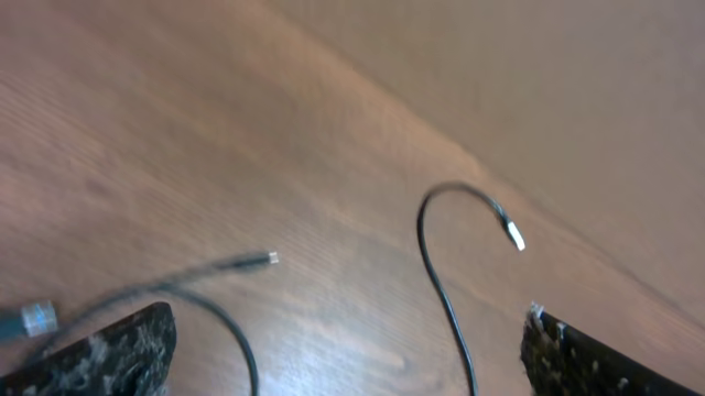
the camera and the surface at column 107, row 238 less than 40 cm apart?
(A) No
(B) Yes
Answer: B
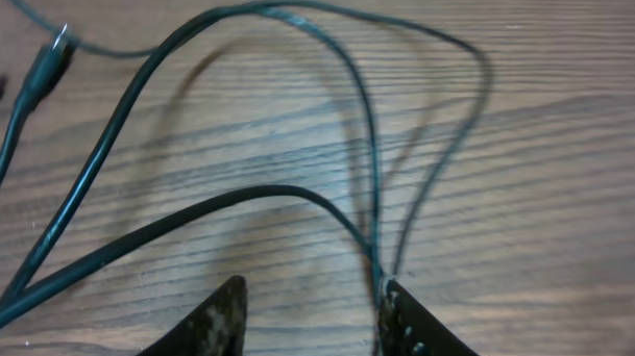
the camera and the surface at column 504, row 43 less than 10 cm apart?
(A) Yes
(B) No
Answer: B
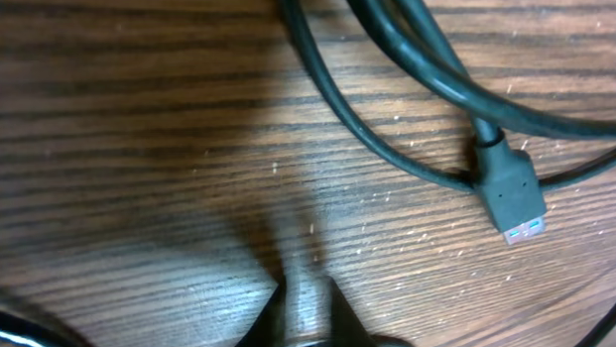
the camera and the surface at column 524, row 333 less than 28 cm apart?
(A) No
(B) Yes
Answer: B
